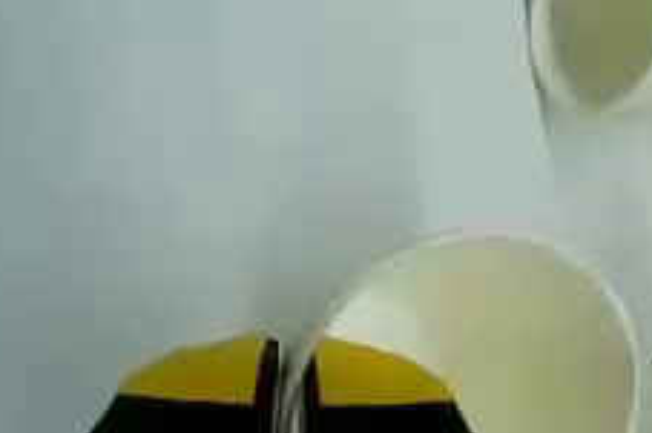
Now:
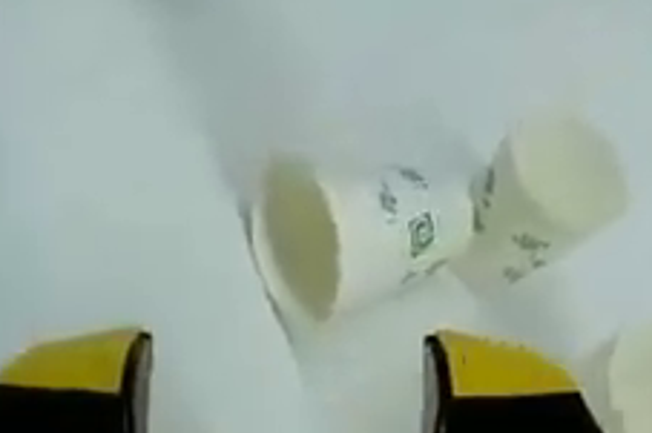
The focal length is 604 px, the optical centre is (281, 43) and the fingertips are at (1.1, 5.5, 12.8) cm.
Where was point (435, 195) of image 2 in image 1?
out of view
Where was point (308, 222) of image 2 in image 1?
out of view
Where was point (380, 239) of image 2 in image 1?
out of view
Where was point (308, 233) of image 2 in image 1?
[620, 0]
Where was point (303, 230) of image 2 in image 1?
out of view
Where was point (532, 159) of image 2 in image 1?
out of view
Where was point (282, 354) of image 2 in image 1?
[536, 128]
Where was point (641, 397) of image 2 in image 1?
out of view
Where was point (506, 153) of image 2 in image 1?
out of view
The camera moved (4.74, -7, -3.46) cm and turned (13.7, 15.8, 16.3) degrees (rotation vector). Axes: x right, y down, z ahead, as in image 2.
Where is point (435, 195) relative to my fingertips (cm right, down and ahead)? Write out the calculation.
Match in image 1: out of view, so can't triangulate
Estimated depth ≈ 25.4 cm
Right of the camera ≈ 6.8 cm
Down from the camera ≈ 6.7 cm
Offset = (right, down, depth) − fingertips = (6.8, 6.7, 25.4) − (1.1, 5.5, 12.8) = (5.7, 1.2, 12.6) cm
Is that point where the fingertips would close? no
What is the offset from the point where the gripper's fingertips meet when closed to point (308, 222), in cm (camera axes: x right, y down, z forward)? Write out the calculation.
Match in image 1: out of view, so can't triangulate
Estimated depth ≈ 24.0 cm
Right of the camera ≈ 1.1 cm
Down from the camera ≈ 7.3 cm
Offset = (right, down, depth) − fingertips = (1.1, 7.3, 24.0) − (1.1, 5.5, 12.8) = (0.0, 1.8, 11.2) cm
Is that point where the fingertips would close? no
